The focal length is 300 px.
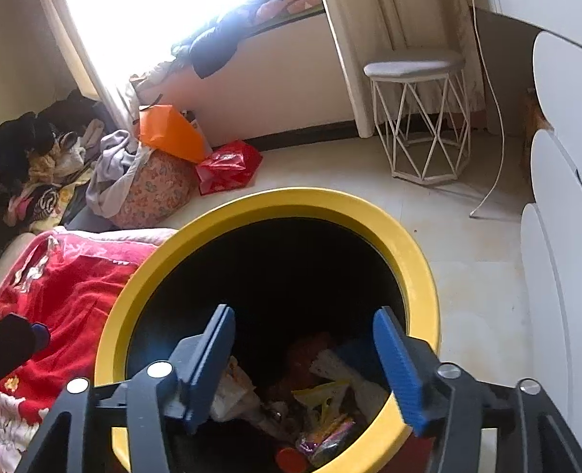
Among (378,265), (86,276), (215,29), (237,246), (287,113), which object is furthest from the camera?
(287,113)

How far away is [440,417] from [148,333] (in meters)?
0.262

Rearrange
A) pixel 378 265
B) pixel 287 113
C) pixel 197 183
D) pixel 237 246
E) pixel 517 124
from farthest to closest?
pixel 197 183 → pixel 287 113 → pixel 517 124 → pixel 237 246 → pixel 378 265

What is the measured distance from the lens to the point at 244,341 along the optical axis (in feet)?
1.111

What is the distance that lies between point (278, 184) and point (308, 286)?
1091 millimetres

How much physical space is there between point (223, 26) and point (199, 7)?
0.500m

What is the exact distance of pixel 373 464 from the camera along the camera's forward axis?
9.9 cm

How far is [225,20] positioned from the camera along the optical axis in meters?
1.081

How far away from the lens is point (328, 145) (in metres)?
1.451

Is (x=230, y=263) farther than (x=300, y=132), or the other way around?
(x=300, y=132)

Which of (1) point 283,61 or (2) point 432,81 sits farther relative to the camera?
(1) point 283,61

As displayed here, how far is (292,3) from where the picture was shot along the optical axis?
0.978 metres

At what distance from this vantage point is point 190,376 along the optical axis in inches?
2.81

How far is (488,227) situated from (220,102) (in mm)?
1422

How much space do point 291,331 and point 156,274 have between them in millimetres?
187

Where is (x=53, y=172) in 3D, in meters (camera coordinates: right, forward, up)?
(-1.454, 1.345, 0.390)

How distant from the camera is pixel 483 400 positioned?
0.059 meters

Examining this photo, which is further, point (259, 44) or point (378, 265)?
point (259, 44)

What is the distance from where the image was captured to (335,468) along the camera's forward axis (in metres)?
0.106

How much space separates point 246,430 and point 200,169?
1416mm

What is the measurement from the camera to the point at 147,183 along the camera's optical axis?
1.390 m

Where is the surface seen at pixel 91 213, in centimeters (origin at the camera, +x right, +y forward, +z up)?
(-118.7, 147.1, 14.0)

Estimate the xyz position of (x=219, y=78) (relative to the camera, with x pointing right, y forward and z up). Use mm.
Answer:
(-383, 1375, 829)
